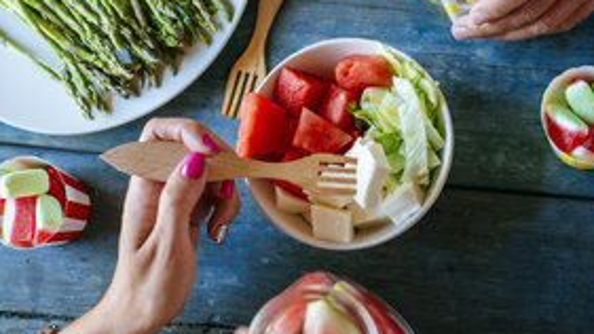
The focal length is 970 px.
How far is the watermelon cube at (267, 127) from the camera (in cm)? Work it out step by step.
Opposite edges: (259, 94), (260, 161)
Physical size ~ 4.5 cm
Apparent size = sqrt((260 - 259)**2 + (161 - 94)**2) = 67 px
Distance from the camera = focal length * physical size / apparent size = 970 * 4.5 / 67 = 65.1 cm
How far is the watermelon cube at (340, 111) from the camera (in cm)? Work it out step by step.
Opposite edges: (337, 85), (338, 128)
Physical size ~ 3.0 cm
Apparent size = sqrt((338 - 337)**2 + (128 - 85)**2) = 43 px
Distance from the camera = focal length * physical size / apparent size = 970 * 3.0 / 43 = 67.7 cm
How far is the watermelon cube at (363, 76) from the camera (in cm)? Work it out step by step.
Opposite edges: (334, 74), (393, 74)
Physical size ~ 4.1 cm
Apparent size = 393 - 334 = 59 px
Distance from the camera = focal length * physical size / apparent size = 970 * 4.1 / 59 = 67.4 cm
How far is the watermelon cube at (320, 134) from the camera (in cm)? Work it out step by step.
Opposite edges: (298, 119), (349, 149)
Physical size ~ 4.0 cm
Apparent size = sqrt((349 - 298)**2 + (149 - 119)**2) = 59 px
Distance from the camera = focal length * physical size / apparent size = 970 * 4.0 / 59 = 65.8 cm
